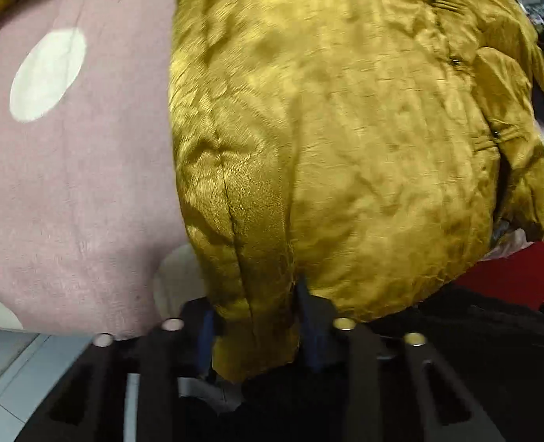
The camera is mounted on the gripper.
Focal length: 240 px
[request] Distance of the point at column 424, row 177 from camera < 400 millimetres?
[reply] yes
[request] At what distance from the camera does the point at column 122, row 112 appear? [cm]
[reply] 11 centimetres
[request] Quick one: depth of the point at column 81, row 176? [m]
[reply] 0.11 metres
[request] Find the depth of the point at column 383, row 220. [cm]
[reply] 14 centimetres
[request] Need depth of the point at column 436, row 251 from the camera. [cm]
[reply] 15 centimetres
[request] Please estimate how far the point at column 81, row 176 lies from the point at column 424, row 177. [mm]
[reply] 231 millimetres
